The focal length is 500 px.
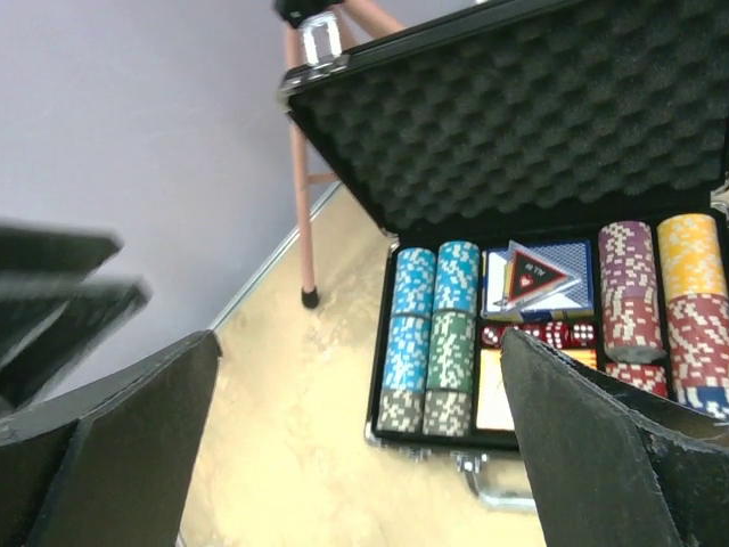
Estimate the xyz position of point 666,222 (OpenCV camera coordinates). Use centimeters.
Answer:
(23.9, -4.0, 39.0)

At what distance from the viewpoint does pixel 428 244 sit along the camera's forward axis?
1.625 feet

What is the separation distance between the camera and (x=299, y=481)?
495mm

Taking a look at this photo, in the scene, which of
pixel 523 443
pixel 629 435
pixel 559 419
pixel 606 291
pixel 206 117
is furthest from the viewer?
pixel 206 117

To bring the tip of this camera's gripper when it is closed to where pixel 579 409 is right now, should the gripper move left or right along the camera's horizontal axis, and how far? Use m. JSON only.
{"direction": "right", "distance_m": 0.045}

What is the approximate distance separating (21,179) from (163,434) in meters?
0.489

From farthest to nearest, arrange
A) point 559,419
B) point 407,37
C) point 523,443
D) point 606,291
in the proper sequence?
point 606,291, point 407,37, point 523,443, point 559,419

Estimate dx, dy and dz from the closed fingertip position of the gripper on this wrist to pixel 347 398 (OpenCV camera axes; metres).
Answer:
(-0.014, 0.100, 0.361)

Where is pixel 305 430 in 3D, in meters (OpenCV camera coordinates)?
(-0.062, 0.164, 0.516)

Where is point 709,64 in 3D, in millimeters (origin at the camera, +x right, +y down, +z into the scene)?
(209, -127, 301)

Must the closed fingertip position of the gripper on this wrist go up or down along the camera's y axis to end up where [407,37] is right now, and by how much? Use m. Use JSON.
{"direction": "up", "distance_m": 0.180}

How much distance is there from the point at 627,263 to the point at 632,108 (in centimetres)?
11.8

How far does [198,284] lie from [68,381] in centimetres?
20.1

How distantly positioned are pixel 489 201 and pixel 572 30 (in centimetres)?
18.0

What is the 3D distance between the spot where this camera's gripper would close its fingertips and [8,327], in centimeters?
16.5

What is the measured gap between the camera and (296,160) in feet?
1.503

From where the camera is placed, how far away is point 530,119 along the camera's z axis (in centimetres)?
36.2

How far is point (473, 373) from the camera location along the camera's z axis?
0.427m

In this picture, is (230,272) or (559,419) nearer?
(559,419)

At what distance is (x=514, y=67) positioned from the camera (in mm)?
325

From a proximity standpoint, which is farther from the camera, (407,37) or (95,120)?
(95,120)

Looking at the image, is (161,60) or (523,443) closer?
(523,443)

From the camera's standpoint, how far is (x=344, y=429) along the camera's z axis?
19.52 inches

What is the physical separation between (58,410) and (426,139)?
35.7cm

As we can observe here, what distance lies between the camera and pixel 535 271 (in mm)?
426

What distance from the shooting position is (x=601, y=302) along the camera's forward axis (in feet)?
1.343

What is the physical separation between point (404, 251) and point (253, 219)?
258 mm
